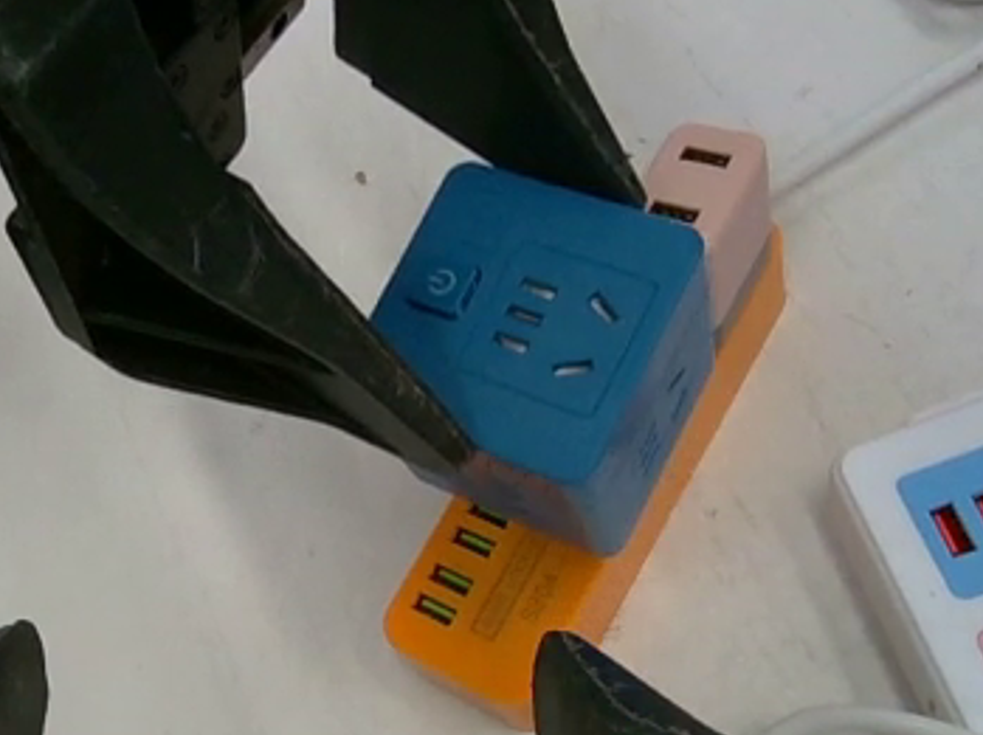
Q: Which way must the camera pan, right or left, for the plug at pixel <711, 173> to leave the frame without ever passing the middle?
A: left
Q: Would a small rightward step of the gripper, as seen by the wrist camera, shrink its side-to-side gap to the plug at pixel <711, 173>?
A: yes
